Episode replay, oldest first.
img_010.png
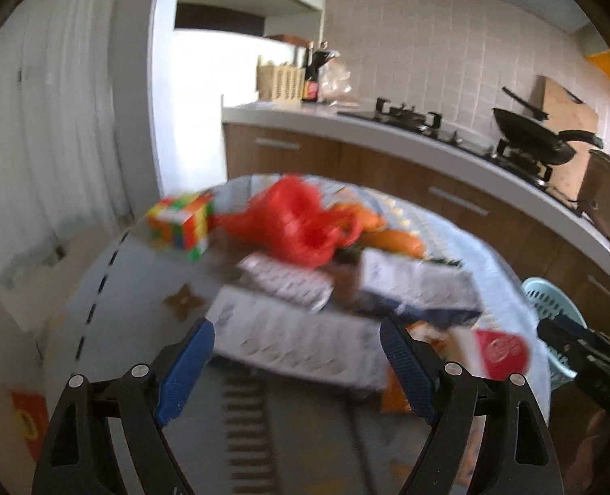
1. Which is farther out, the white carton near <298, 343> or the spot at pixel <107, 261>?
spot at pixel <107, 261>
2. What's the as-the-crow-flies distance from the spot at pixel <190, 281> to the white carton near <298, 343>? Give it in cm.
13.5
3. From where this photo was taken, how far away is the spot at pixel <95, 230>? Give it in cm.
73.1
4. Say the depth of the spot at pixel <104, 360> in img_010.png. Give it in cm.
14.3
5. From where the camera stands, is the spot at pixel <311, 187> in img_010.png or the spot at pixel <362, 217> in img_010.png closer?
spot at pixel <311, 187> in img_010.png
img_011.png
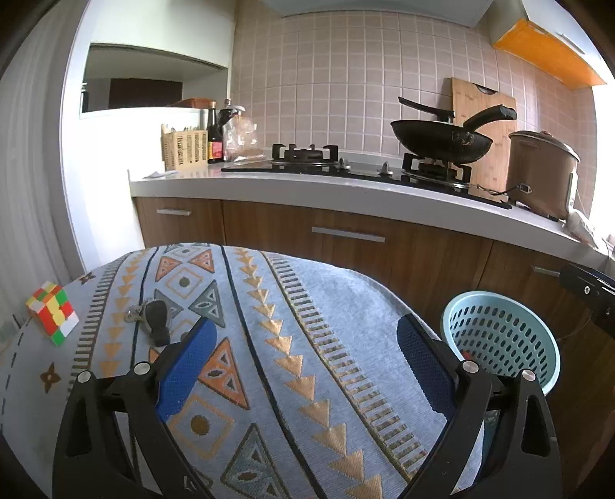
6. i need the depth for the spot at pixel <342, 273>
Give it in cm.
33.6
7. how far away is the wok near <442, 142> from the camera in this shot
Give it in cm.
45.2
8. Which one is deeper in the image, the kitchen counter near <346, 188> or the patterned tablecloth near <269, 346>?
kitchen counter
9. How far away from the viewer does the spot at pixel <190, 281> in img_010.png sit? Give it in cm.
22.9
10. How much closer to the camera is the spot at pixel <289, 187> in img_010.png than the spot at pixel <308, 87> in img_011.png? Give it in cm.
62.0
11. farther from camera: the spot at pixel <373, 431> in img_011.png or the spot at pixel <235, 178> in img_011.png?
spot at pixel <235, 178> in img_011.png
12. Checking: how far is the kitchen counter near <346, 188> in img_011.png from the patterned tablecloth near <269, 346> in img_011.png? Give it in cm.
29.4
